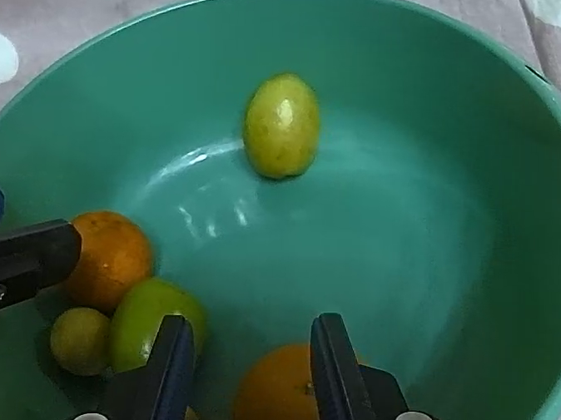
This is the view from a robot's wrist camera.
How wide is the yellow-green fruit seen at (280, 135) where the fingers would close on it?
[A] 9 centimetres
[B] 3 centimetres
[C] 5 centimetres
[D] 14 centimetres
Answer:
B
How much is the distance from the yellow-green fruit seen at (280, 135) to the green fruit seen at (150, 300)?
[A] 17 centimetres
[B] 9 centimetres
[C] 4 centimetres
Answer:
B
